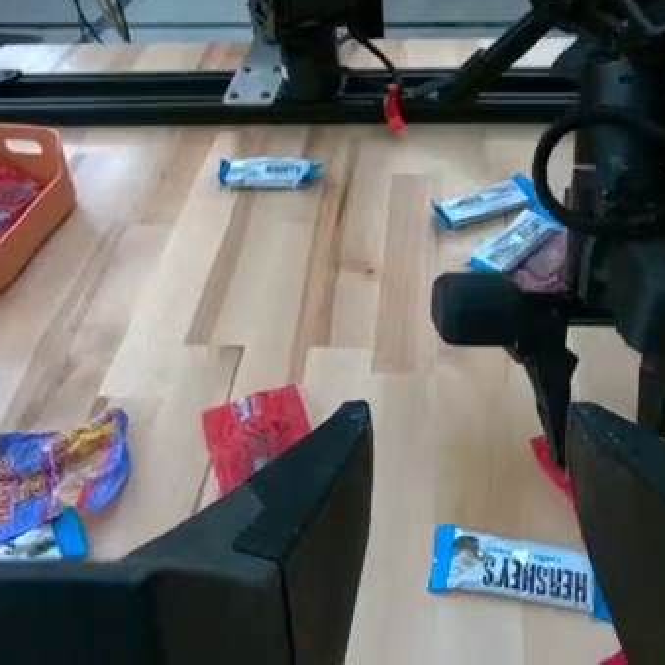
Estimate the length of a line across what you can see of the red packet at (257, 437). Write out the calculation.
Actual size ≈ 5.8 cm
Edges: (211, 453), (306, 421)
Size in pixels = √((306 − 211)² + (453 − 421)²) = 100 px
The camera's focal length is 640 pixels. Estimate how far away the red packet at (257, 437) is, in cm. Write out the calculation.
Distance from the camera = focal length × actual size ÷ size in pixels = 640 × 5.8 ÷ 100 = 37.1 cm
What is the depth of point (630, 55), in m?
0.266
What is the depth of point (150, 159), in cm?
58.6
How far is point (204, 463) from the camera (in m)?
0.371
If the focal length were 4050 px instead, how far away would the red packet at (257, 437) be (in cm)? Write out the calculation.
Distance from the camera = focal length × actual size ÷ size in pixels = 4050 × 5.8 ÷ 100 = 234.9 cm
